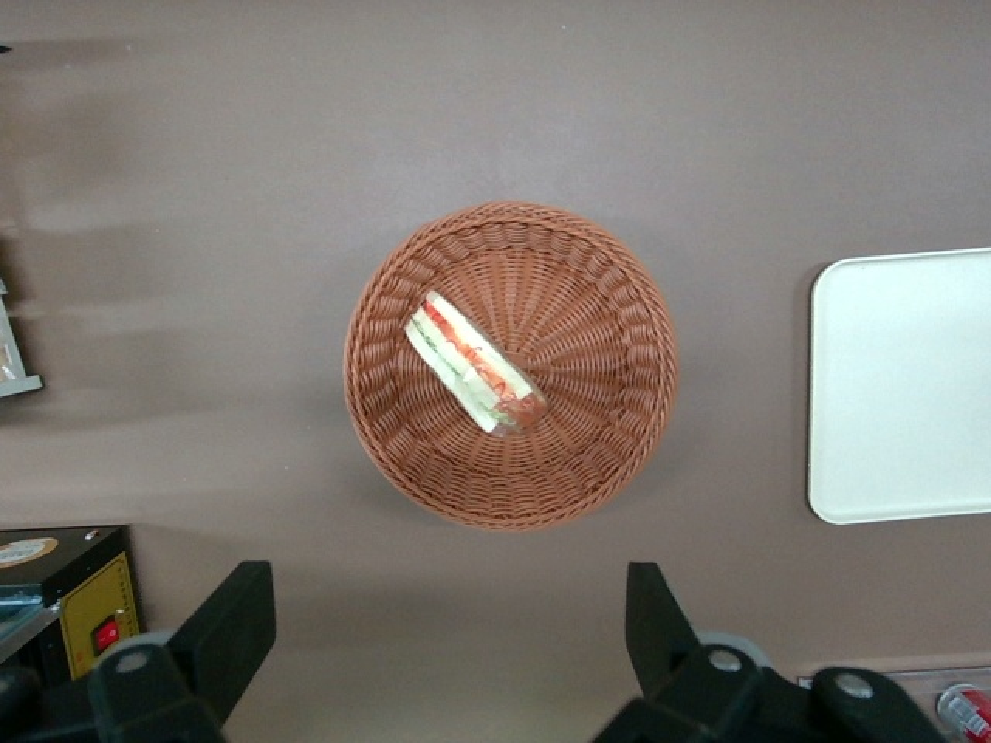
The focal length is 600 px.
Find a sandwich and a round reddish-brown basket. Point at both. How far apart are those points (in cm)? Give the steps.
Sandwich: at (473, 366), depth ≈ 48.6 cm
Round reddish-brown basket: at (596, 302), depth ≈ 55.8 cm
Gap across the image ≈ 12.7 cm
Depth gap = 55.8 − 48.6 = 7.2 cm
Total distance = √(gap across the image² + depth gap²) = √(12.7² + 7.2²) = 14.6 cm
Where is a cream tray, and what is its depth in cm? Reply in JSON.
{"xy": [906, 387], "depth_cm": 58.4}
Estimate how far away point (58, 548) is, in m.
0.560
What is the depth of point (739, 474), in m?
0.603
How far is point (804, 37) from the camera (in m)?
0.532
